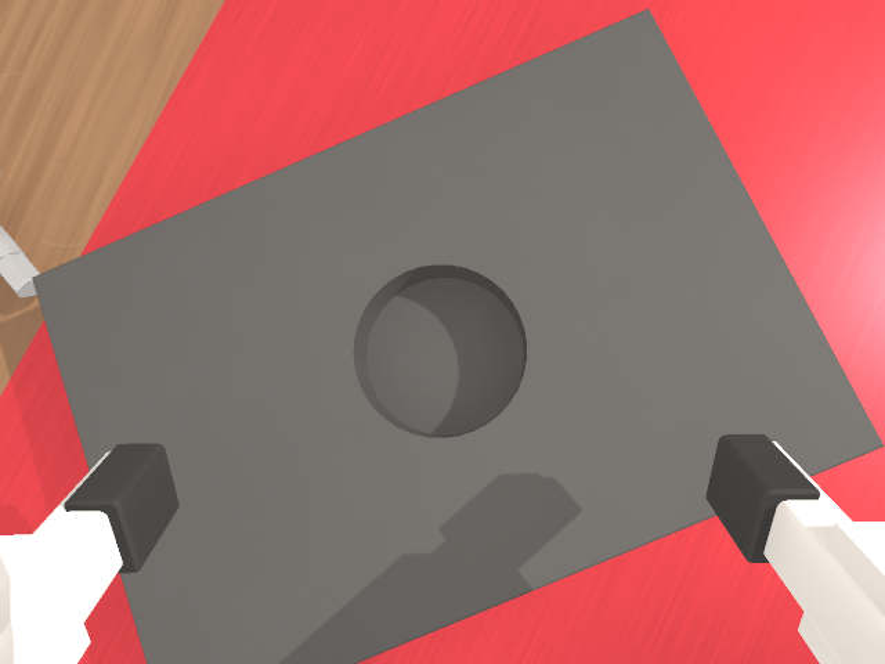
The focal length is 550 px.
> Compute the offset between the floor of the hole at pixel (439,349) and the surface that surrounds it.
1.4 cm
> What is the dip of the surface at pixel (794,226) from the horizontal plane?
0 degrees
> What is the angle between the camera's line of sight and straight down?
9 degrees
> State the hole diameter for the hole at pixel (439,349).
3.9 cm
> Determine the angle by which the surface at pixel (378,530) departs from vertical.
90 degrees
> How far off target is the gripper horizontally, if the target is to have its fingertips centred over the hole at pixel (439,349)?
2.4 cm
